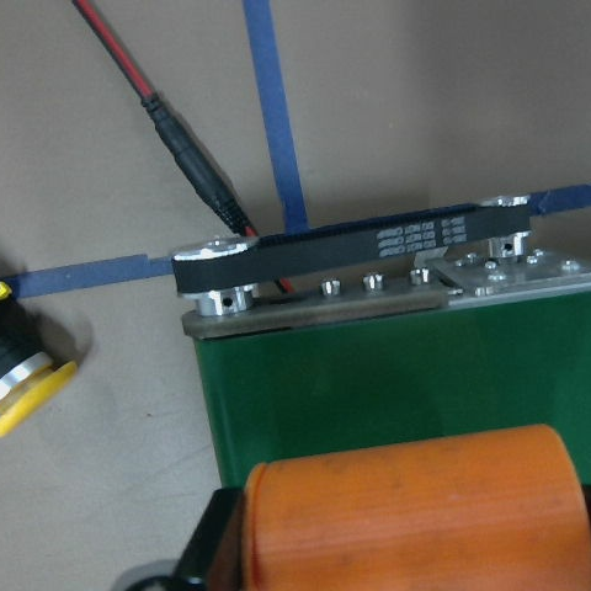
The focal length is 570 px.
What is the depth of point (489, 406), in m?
0.19
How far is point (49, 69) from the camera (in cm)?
21.5
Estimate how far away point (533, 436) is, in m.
0.15
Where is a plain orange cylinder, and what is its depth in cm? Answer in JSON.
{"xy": [480, 510], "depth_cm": 13.2}
